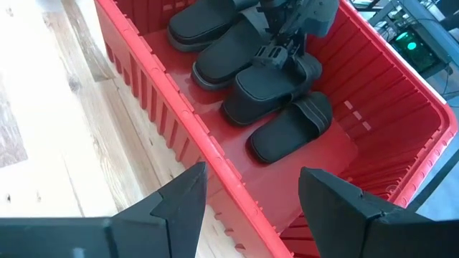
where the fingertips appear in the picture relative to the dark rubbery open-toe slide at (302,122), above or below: below
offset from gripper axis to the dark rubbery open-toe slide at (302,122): right: 15 cm, then down: 11 cm
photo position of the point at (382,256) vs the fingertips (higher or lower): lower
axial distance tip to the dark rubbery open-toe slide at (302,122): 40 cm
